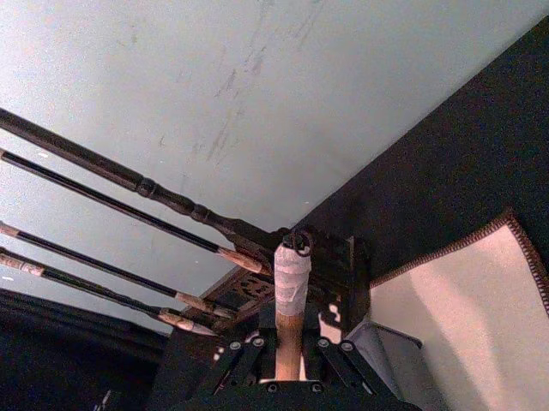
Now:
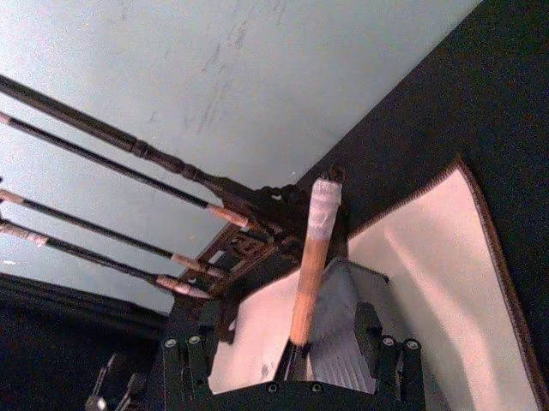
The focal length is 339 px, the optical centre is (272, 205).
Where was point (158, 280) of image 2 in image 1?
[160, 315]
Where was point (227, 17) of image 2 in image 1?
[245, 42]
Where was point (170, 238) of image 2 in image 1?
[174, 262]
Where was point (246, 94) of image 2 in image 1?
[261, 121]
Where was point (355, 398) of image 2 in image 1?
on the gripper
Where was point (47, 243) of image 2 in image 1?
[43, 274]
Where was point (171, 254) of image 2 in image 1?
[175, 292]
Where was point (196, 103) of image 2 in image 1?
[208, 128]
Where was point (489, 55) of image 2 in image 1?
[537, 93]
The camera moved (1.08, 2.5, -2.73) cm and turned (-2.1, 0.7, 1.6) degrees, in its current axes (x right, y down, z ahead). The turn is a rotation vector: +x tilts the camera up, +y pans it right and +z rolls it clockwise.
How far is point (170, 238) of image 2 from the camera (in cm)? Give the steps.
Same point in image 1: (174, 262)
Lens distortion: small
Corrected for the turn = (174, 262) rotated by (2.1, -0.7, -1.6) degrees = (172, 252)
Shift in y = 252 − 238 = 14 px
Pixels from centre = 252 − 205 = 47 px
Depth = (focal length × move down − pixels from centre × move ahead) / shift = (339 × 2.5 − 47 × (-2.73)) / 14 = (847.5 − (-128.31)) / 14 = 975.81 / 14 = 69.7 cm
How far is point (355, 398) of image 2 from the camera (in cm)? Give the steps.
Same point in image 1: it moves with the camera, so can't triangulate
Estimated depth ≈ 10.0 cm
